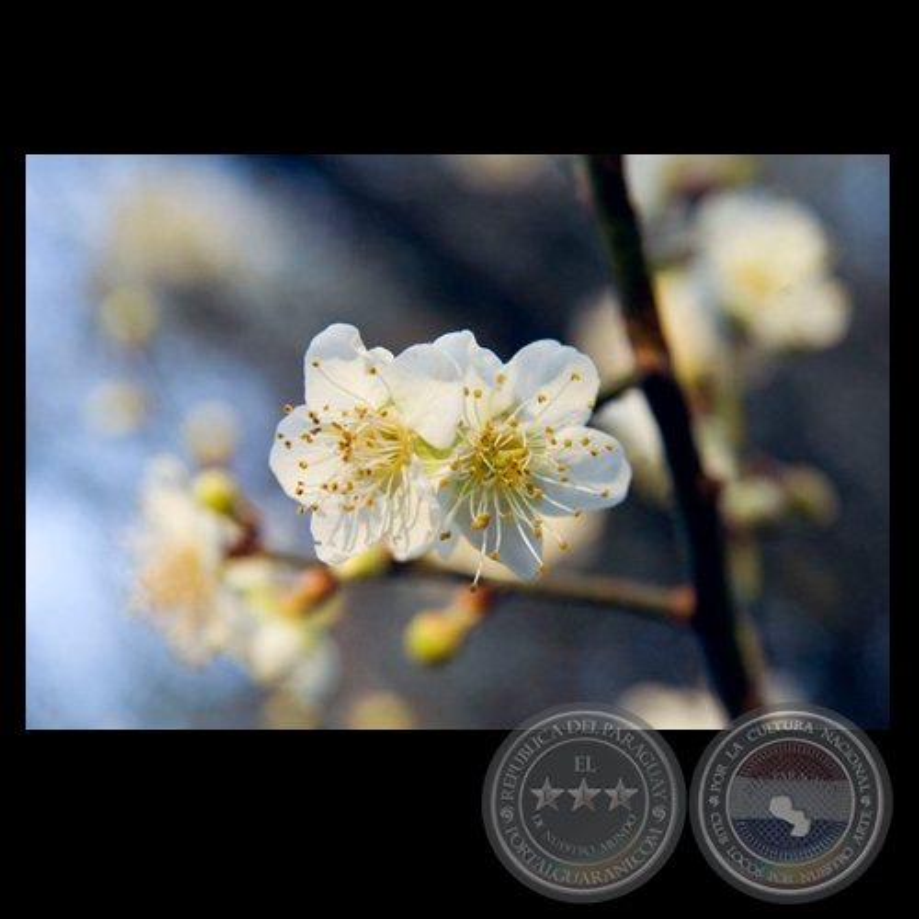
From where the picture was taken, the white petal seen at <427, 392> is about fifteen centimetres away.
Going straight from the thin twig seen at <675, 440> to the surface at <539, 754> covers six centimetres.
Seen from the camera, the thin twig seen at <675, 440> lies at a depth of sixteen centimetres.
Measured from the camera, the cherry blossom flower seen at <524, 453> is sixteen centimetres away.
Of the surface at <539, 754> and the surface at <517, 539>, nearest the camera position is the surface at <517, 539>.
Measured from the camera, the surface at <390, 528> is sixteen centimetres away.
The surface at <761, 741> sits nineteen centimetres from the camera.
